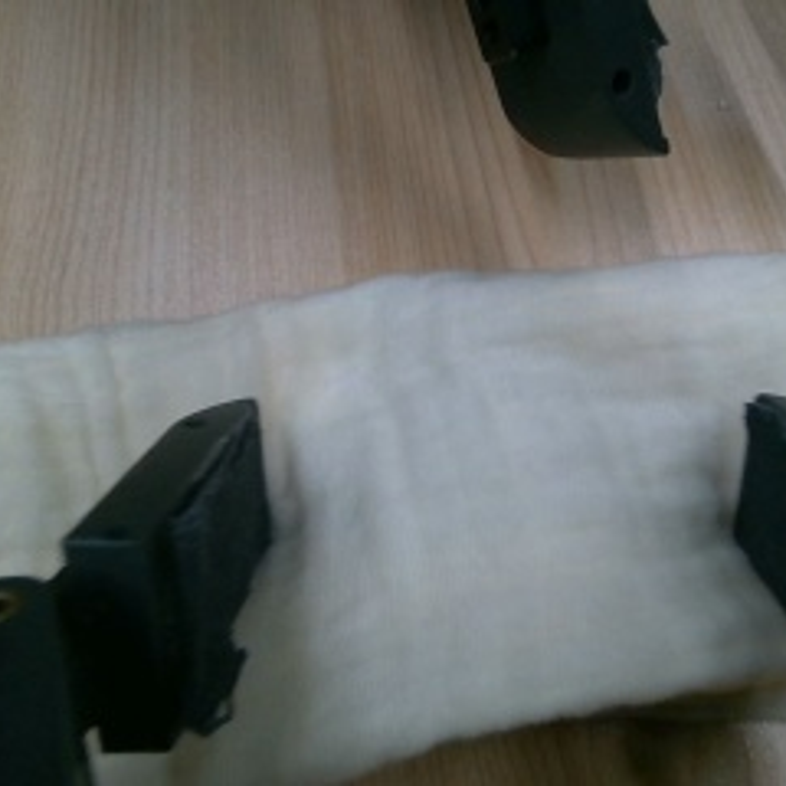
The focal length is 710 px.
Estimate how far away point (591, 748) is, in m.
0.094
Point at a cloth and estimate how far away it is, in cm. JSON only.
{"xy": [505, 581], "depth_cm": 8.2}
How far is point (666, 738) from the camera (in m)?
0.091
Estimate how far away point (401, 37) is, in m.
0.147
